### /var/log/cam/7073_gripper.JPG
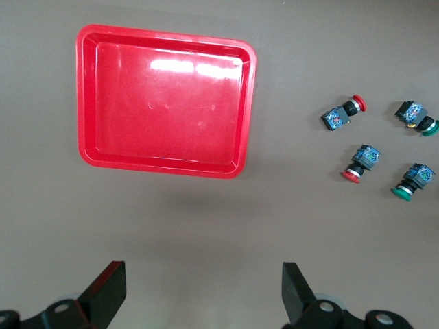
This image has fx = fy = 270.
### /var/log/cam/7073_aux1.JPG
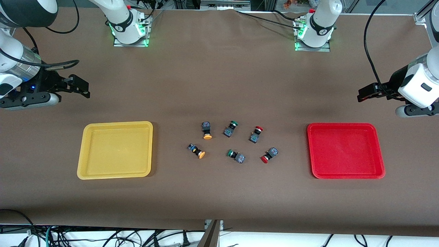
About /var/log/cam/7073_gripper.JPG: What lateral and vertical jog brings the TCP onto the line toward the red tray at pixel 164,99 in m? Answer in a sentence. I'd say 0.105 m left and 0.166 m up.
